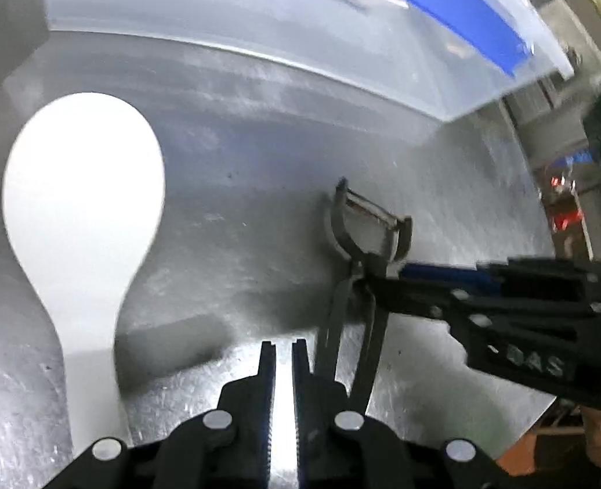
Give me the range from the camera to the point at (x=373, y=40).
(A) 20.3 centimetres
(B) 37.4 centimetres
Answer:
(A)
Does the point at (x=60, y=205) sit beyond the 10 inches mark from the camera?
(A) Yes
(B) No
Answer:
(B)
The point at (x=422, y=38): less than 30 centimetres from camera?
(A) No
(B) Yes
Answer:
(B)
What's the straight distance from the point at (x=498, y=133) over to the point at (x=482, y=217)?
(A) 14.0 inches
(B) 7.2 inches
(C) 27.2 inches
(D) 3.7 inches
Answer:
(B)
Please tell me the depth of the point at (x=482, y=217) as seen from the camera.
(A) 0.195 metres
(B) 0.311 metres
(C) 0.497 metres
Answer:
(B)
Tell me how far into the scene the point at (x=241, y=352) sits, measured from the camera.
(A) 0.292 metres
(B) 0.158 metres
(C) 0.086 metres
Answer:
(B)
